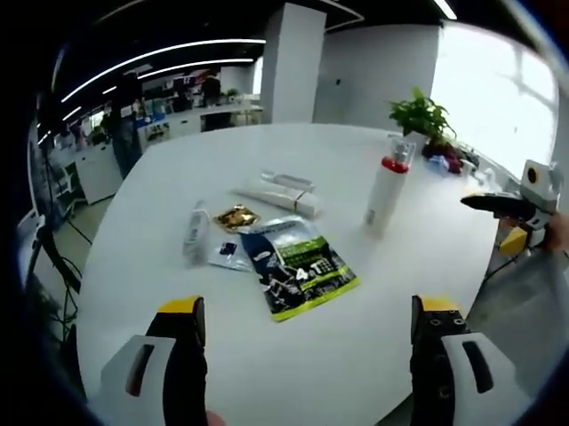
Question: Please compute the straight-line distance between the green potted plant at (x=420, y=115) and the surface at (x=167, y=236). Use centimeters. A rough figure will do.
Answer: About 115 centimeters.

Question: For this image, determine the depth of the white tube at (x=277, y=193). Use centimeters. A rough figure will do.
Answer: About 34 centimeters from the camera.

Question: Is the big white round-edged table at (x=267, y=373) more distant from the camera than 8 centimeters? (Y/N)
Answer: Y

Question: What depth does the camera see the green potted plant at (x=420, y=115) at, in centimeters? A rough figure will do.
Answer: About 75 centimeters from the camera.

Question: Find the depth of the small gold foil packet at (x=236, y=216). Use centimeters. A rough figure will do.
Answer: Its depth is about 31 centimeters.

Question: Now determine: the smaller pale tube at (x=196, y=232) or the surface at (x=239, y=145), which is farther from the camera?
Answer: The surface at (x=239, y=145) lies farther out.

